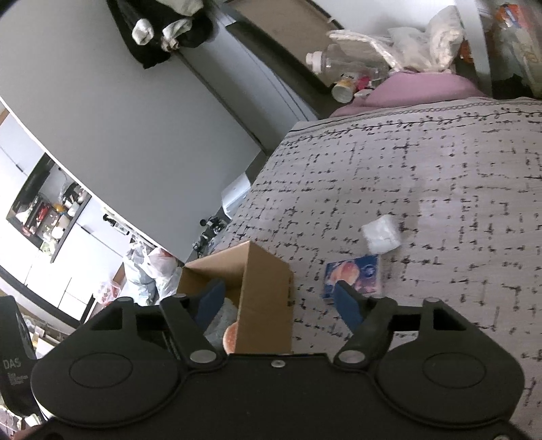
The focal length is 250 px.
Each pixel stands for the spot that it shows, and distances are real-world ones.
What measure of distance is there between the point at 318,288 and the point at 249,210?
24.9 centimetres

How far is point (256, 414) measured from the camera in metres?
0.04

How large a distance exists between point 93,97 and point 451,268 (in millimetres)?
1461

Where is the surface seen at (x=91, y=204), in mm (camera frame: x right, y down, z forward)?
(-1719, -165, 1871)

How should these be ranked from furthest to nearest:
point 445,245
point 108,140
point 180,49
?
point 180,49 > point 108,140 > point 445,245

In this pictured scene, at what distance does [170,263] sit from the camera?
1.33 metres

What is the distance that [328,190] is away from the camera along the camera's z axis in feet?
1.33

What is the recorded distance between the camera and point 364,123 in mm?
436

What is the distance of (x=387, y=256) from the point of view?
0.925ft

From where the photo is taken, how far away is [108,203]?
106.4 centimetres

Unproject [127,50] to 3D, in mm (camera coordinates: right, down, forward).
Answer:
(-807, -923, 931)

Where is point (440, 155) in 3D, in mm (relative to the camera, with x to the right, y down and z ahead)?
(233, -97, 301)

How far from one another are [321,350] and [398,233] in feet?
0.53

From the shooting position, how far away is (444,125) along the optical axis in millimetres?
317

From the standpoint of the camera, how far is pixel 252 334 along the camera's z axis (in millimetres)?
244

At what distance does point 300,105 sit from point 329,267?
1.08m

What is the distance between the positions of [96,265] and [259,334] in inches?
96.57

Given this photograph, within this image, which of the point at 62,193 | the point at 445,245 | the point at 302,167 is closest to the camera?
the point at 445,245

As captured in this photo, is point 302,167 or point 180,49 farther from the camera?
point 180,49

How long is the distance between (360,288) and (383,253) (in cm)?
5.7

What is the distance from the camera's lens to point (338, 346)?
0.818 ft

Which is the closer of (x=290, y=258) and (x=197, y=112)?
(x=290, y=258)

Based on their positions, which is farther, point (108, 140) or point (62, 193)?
point (62, 193)
